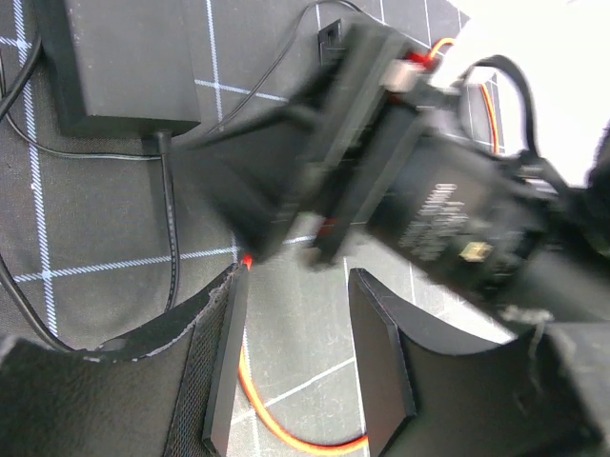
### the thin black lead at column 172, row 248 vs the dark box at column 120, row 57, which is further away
thin black lead

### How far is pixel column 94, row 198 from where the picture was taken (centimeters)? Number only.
18.9

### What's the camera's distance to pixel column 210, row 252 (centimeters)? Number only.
23.3

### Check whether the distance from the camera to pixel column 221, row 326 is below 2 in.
no

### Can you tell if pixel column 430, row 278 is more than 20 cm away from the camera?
no

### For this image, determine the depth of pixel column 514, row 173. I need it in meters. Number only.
0.143

